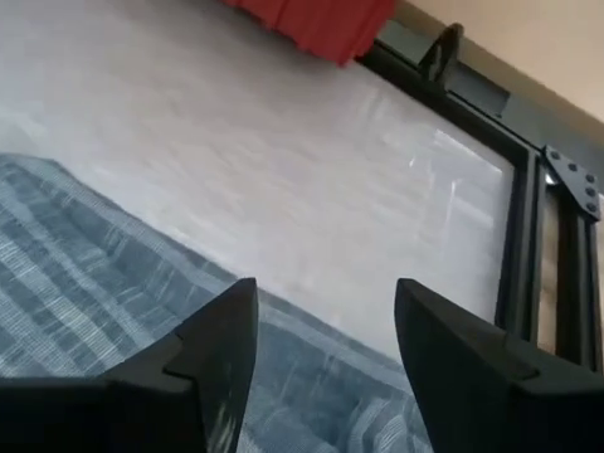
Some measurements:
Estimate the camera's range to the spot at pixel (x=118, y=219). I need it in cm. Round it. 21
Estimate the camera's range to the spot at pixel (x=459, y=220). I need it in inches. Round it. 13
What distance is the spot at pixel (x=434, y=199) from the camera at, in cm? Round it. 32
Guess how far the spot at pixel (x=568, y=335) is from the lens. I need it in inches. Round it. 11
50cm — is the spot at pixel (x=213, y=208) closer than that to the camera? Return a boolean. True
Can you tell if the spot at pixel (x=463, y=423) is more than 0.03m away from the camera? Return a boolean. True
